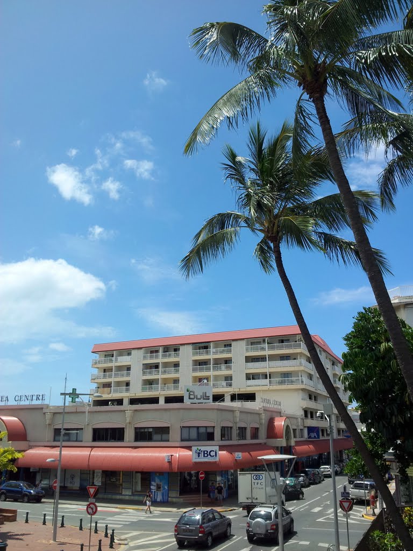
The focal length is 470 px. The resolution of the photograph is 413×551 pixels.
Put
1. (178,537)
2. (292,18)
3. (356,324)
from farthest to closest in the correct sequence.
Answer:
1. (178,537)
2. (356,324)
3. (292,18)

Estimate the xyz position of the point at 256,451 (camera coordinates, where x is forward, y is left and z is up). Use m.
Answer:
(41.50, -4.44, -15.66)

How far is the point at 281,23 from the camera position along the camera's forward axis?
10.8 meters

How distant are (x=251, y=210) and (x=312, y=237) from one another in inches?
76.7

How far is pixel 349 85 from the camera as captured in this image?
446 inches

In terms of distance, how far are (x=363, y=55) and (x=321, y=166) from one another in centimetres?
382

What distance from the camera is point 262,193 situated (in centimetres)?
1410

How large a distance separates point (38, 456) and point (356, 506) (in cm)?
2638

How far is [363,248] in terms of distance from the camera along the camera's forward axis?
978cm

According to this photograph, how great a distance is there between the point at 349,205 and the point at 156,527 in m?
23.8

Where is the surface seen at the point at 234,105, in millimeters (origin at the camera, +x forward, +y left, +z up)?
(11953, -725, 4371)

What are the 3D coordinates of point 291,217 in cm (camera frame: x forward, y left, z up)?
(1311, -240, 163)

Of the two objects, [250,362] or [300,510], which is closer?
[300,510]

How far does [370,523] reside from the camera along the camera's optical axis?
2766cm

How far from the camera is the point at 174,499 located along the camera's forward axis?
35.6 metres

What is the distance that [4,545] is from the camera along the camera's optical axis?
14.2 m

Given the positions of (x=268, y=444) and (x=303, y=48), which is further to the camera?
(x=268, y=444)

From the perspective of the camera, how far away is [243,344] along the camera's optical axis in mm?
62781

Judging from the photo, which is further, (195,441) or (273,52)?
(195,441)

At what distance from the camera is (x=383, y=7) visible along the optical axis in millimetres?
9414

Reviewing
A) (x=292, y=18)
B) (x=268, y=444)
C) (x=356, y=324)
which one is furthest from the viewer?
(x=268, y=444)

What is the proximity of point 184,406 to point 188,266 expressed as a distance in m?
25.5

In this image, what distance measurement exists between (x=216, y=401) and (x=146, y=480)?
90.5ft
